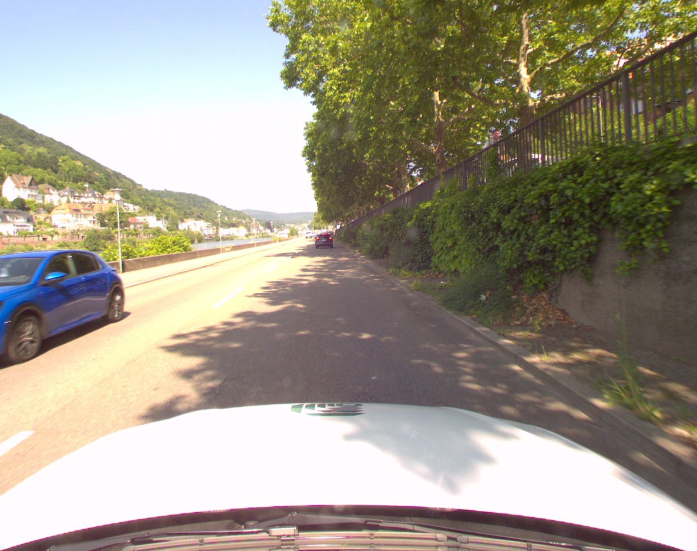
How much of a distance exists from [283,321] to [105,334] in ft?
8.86

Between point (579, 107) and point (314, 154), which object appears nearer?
point (579, 107)

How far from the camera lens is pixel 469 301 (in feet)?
24.4

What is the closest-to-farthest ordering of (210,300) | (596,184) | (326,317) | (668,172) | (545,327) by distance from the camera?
(668,172)
(596,184)
(545,327)
(326,317)
(210,300)

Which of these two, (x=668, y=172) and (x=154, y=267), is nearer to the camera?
(x=668, y=172)

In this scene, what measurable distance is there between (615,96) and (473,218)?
3.19 m

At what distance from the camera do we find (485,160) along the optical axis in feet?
30.6

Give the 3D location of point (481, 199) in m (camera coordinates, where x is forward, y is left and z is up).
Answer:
(7.55, -2.21, 1.27)

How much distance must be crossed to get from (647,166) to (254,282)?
32.6ft

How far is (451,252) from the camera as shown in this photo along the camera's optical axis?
1157 centimetres

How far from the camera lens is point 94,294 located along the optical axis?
7347 mm

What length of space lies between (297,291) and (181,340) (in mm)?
4743

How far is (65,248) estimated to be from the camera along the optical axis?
745cm

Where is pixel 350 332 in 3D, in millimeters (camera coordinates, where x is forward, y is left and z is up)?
(6431, 5, -783)

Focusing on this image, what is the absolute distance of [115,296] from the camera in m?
8.15

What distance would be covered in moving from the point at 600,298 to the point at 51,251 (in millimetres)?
8418

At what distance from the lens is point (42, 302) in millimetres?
6140

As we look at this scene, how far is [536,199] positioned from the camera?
6194 millimetres

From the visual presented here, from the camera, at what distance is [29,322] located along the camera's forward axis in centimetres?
603

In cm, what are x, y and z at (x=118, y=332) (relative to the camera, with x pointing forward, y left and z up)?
(677, 361, -86)

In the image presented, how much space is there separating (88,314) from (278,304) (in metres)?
3.56

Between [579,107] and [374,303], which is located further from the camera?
[374,303]

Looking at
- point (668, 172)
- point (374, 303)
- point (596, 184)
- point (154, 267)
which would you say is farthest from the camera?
point (154, 267)
